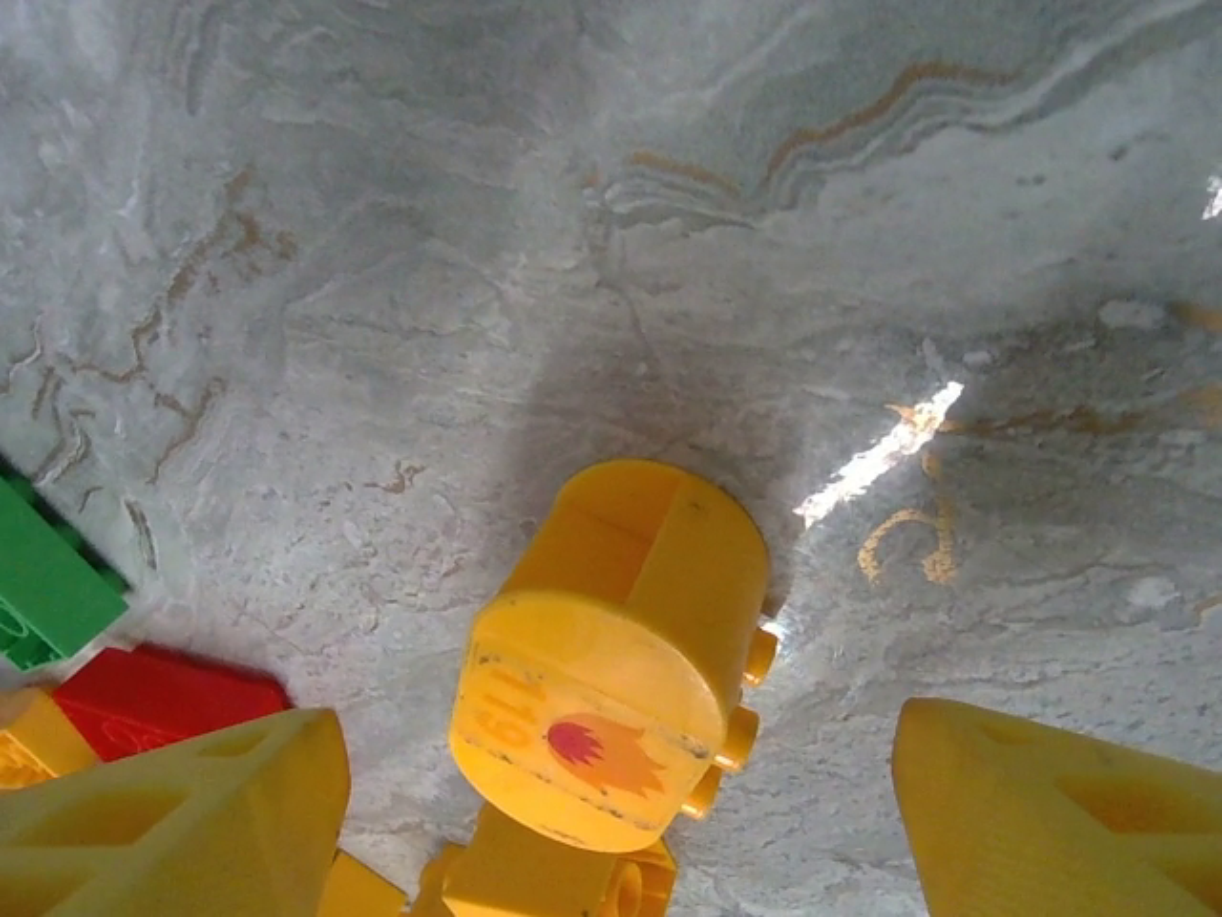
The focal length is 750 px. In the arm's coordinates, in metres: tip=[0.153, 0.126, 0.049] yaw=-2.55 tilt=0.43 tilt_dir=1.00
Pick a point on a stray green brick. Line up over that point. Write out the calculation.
Stray green brick: at (48, 575)
Spot straight below the gripper: (641, 700)
Offset right in the picture ≈ -0.162 m
Offset up in the picture ≈ -0.045 m (measured in the arm's xy plane; from this camera angle, the point appears above the landing spot)
Picture right, in the arm's axes = (cos(yaw), sin(yaw)) = (cos(-2.55), sin(-2.55)) = (-0.830, -0.558)
Picture up, in the arm's axes = (-sin(yaw), cos(yaw)) = (0.558, -0.830)
Move = offset right · picture right + offset up · picture up = -0.162 · (-0.830, -0.558) + (-0.045) · (0.558, -0.830) = (0.109, 0.128) m
Target = tip + move = (0.153, 0.126) + (0.109, 0.128) = (0.262, 0.254) m
Distance to move = √(0.109² + 0.128²) = 0.168 m
Lined up before the move (within 0.02 m)? 0.168 ≥ 0.02, so no
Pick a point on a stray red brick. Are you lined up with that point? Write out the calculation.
Stray red brick: at (163, 698)
Spot straight below the gripper: (641, 700)
Offset right in the picture ≈ -0.140 m
Offset up in the picture ≈ -0.082 m
Picture right, in the arm's axes = (cos(yaw), sin(yaw)) = (cos(-2.55), sin(-2.55)) = (-0.830, -0.558)
Picture up, in the arm's axes = (-sin(yaw), cos(yaw)) = (0.558, -0.830)
Move = offset right · picture right + offset up · picture up = -0.140 · (-0.830, -0.558) + (-0.082) · (0.558, -0.830) = (0.070, 0.146) m
Target = tip + move = (0.153, 0.126) + (0.070, 0.146) = (0.223, 0.272) m
Distance to move = √(0.070² + 0.146²) = 0.162 m
Lined up (within 0.02 m)? 0.162 ≥ 0.02, so no
